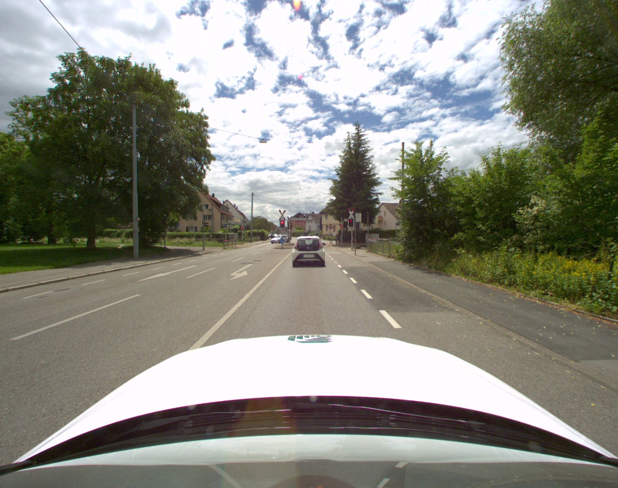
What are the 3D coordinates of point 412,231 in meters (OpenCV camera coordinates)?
(5.15, -0.63, 13.48)

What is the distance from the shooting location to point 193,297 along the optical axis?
662 centimetres

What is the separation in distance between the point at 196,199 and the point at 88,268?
38.1 ft

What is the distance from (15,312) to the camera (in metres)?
5.72

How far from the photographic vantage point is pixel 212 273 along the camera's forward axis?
1114cm

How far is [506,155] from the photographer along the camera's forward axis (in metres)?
7.94

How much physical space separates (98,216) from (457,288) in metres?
21.6

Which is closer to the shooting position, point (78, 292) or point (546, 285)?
point (546, 285)

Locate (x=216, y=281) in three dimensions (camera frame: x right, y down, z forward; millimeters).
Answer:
(-3116, 1237, 9023)

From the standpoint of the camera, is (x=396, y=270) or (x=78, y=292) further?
(x=396, y=270)

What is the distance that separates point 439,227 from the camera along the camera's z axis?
12.9 m

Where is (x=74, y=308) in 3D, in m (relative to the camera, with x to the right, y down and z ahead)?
(-5.21, 1.39, 5.94)

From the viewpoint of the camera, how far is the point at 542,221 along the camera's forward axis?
266 inches

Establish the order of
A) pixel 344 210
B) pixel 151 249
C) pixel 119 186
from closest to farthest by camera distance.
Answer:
pixel 119 186, pixel 151 249, pixel 344 210

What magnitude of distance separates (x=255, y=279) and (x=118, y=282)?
16.2ft

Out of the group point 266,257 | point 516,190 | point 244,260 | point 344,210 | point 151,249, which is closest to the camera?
point 516,190

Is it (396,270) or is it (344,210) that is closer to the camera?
(396,270)

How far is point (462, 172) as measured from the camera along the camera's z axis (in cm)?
1058

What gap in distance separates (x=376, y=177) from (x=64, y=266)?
38.1m

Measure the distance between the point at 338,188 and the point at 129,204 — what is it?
27769 millimetres

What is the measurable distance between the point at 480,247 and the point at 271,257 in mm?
12229

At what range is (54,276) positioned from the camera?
34.1 feet

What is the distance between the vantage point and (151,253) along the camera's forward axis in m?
21.6
